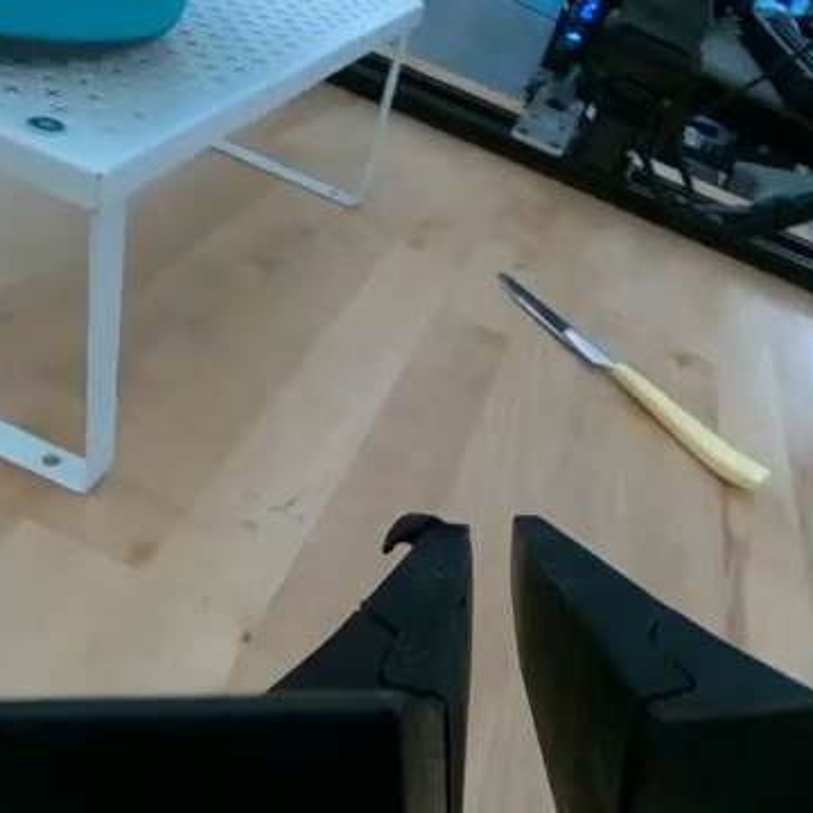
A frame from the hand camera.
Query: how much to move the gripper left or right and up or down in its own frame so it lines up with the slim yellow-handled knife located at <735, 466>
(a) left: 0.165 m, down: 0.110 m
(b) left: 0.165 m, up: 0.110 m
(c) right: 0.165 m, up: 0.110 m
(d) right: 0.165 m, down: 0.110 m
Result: (d) right: 0.165 m, down: 0.110 m
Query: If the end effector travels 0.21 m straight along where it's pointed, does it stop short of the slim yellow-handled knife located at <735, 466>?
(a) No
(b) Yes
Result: (b) Yes
